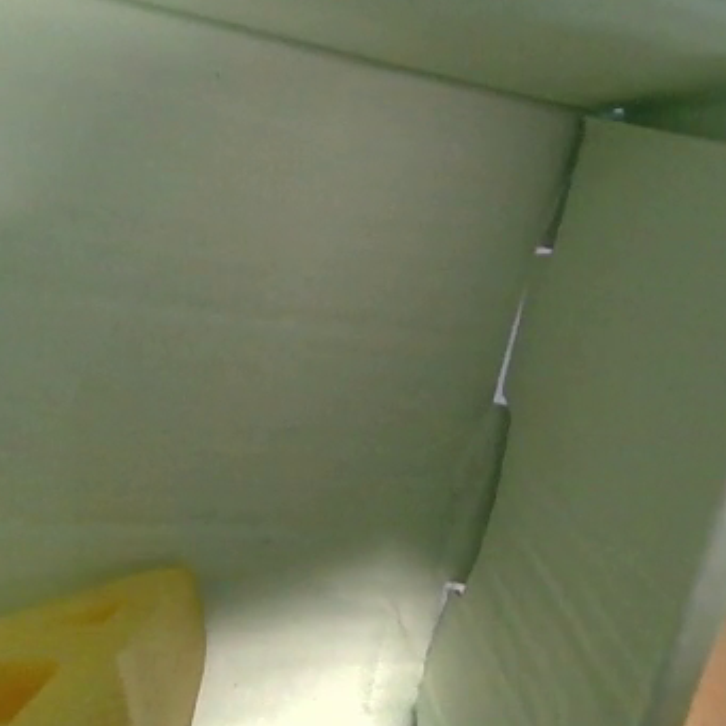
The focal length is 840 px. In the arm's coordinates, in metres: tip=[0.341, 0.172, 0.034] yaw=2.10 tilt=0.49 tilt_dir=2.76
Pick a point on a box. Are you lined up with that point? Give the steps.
Box: pixel (169, 141)
Where the gripper would land: (396, 565)
Offset right in the picture ≈ -0.025 m
Offset up in the picture ≈ 0.052 m
Picture right, in the arm's axes = (cos(yaw), sin(yaw)) = (cos(2.10), sin(2.10)) = (-0.505, 0.863)
Picture up, in the arm's axes = (-sin(yaw), cos(yaw)) = (-0.863, -0.505)
Move = offset right · picture right + offset up · picture up = -0.025 · (-0.505, 0.863) + 0.052 · (-0.863, -0.505) = (-0.032, -0.048) m
Target = tip + move = (0.341, 0.172) + (-0.032, -0.048) = (0.309, 0.124) m
Distance to move = √((-0.032)² + (-0.048)²) = 0.058 m
Lined up (within 0.02 m)? 0.058 ≥ 0.02, so no
